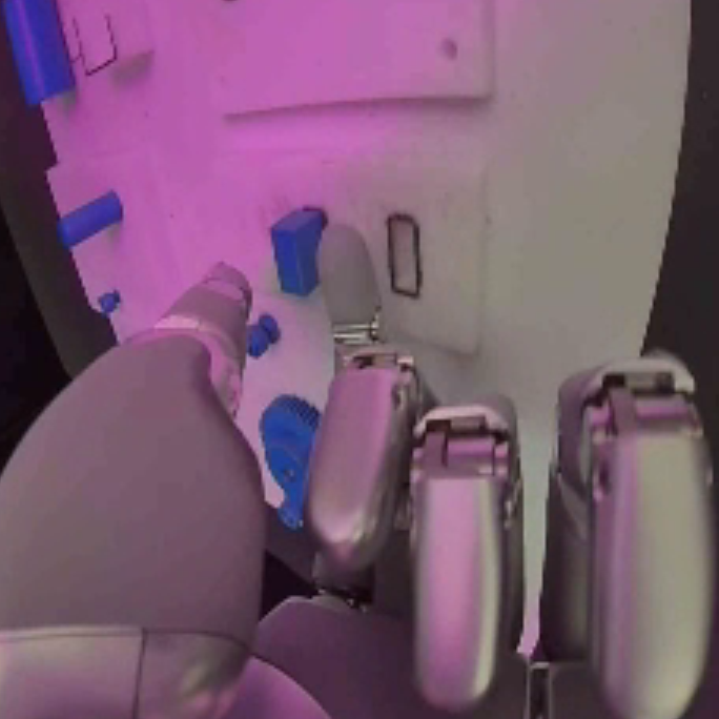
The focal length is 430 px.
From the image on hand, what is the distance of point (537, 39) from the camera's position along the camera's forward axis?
0.099 meters

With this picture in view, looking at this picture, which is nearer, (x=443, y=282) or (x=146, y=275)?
(x=443, y=282)

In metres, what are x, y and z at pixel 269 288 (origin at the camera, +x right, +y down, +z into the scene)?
(-0.041, -0.026, 0.194)

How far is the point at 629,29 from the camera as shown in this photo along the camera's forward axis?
86 mm

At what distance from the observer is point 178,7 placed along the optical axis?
0.487 feet

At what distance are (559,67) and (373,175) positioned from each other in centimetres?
6.4

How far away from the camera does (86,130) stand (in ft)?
0.737

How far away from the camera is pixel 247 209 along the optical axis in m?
0.178

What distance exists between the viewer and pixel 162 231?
0.730 feet

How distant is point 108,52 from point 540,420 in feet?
0.722

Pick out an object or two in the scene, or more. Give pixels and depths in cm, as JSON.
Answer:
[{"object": "small blue peg", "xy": [298, 250], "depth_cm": 14.6}]

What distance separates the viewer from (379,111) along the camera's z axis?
13.1cm

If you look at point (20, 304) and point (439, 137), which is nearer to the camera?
point (439, 137)

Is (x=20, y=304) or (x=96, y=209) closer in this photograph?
(x=96, y=209)

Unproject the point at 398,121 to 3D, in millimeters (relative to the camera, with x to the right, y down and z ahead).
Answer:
(14, -60, 129)

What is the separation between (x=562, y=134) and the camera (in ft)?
0.351

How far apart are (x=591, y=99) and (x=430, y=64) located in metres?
0.045

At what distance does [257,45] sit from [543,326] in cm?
12.5
